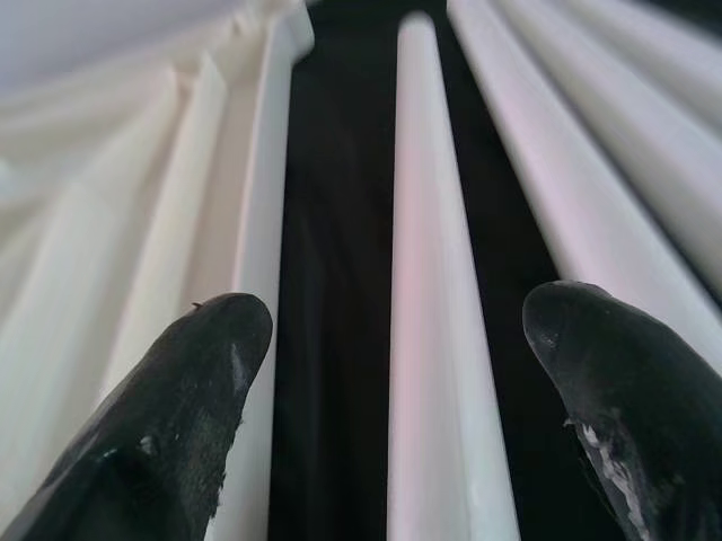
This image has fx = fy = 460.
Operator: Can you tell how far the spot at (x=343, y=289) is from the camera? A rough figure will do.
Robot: 9 in
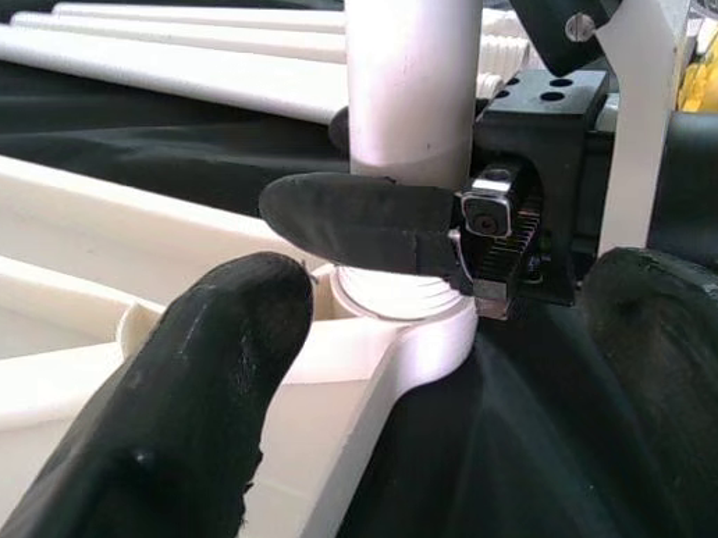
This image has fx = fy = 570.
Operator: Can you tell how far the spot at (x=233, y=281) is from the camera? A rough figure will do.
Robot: 3 in
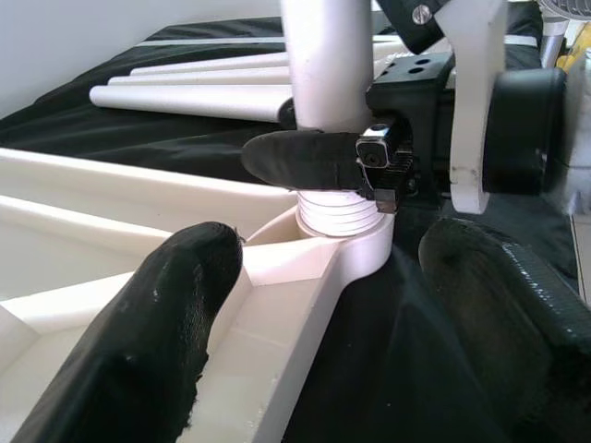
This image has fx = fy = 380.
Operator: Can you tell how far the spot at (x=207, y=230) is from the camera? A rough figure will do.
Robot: 4 in
